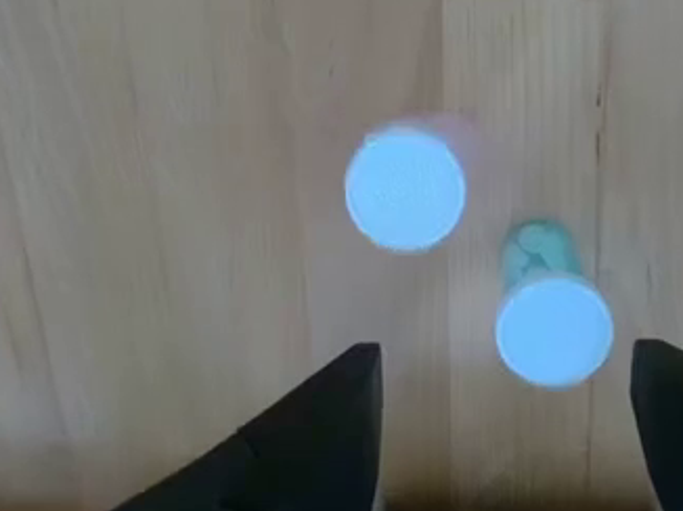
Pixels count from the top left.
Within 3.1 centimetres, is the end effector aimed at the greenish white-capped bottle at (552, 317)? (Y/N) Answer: Y
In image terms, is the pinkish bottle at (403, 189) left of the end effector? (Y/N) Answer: Y
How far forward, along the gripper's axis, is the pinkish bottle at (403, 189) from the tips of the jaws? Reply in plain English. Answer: 4.5 centimetres in the pointing direction.
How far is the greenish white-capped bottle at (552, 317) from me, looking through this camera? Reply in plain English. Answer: Estimated at 15.0 centimetres.
